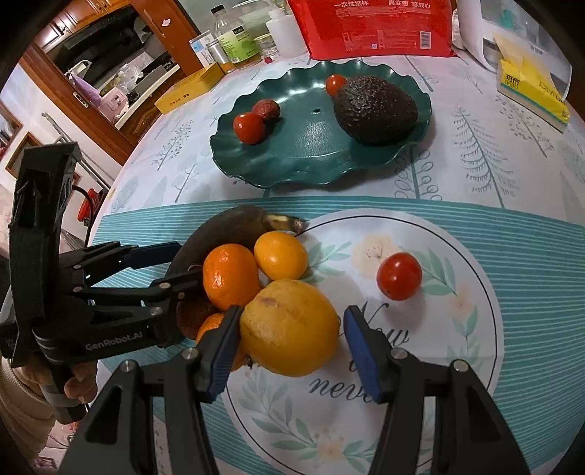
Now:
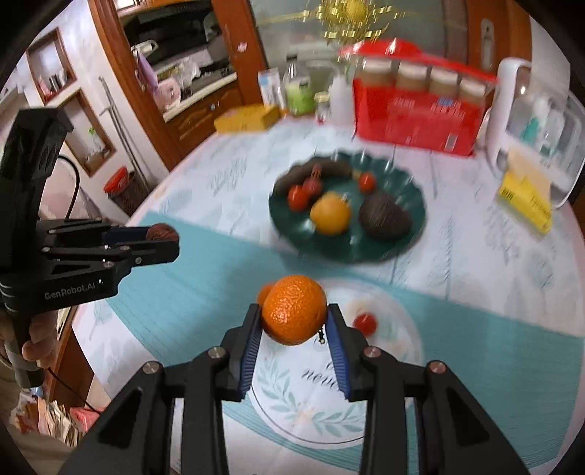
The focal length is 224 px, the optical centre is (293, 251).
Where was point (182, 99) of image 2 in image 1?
[130, 104]
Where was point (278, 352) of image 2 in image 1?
hidden
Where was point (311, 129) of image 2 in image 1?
[259, 71]
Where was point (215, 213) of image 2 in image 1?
[160, 188]
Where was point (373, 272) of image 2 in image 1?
[384, 189]
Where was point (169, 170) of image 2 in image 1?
hidden
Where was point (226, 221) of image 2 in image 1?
[172, 191]
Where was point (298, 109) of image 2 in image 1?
[240, 57]
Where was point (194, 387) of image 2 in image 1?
on the gripper
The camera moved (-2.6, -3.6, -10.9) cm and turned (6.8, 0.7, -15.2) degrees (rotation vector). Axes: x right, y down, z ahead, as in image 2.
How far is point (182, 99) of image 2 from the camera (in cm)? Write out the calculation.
Same point in image 1: (130, 104)
Lens distortion: too large to triangulate
Depth ~ 111.1 cm
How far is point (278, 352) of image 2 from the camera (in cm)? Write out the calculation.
Same point in image 1: hidden, so can't triangulate
Depth ~ 23.9 cm
